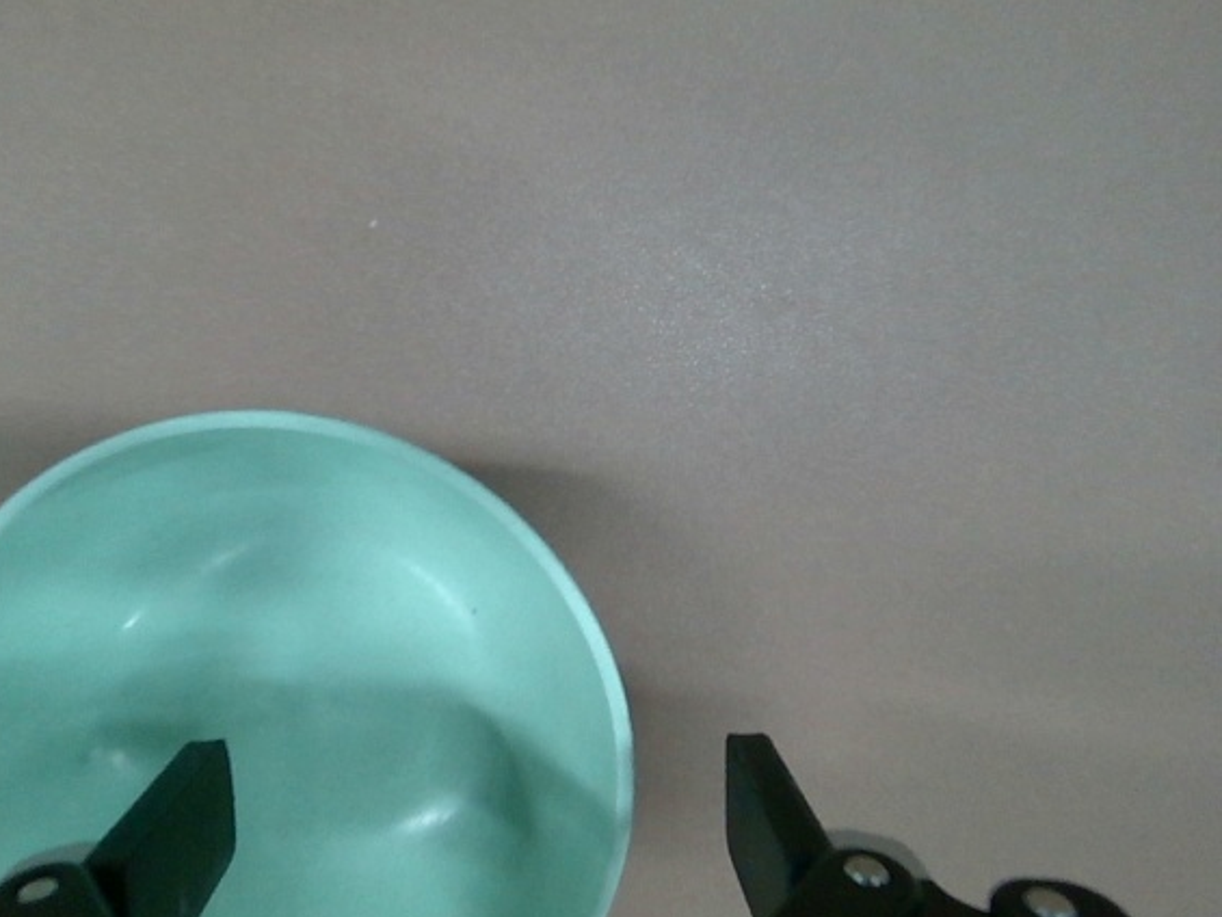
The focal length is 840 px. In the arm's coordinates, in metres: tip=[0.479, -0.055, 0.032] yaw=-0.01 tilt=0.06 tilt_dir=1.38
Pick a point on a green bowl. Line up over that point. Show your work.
Green bowl: at (293, 587)
Where the gripper would land: (484, 713)
Offset right in the image ≈ -0.041 m
Offset up in the image ≈ 0.028 m
Image right, in the arm's axes = (cos(yaw), sin(yaw)) = (cos(-0.01), sin(-0.01)) = (1.000, -0.010)
Image up, in the arm's axes = (-sin(yaw), cos(yaw)) = (0.010, 1.000)
Move = offset right × image right + offset up × image up = -0.041 × (1.000, -0.010) + 0.028 × (0.010, 1.000) = (-0.041, 0.028) m
Goal = tip + move = (0.479, -0.055) + (-0.041, 0.028) = (0.438, -0.027) m
Length of the move = √((-0.041)² + 0.028²) = 0.050 m
Lined up to begin with (within 0.02 m)? 0.050 ≥ 0.02, so no
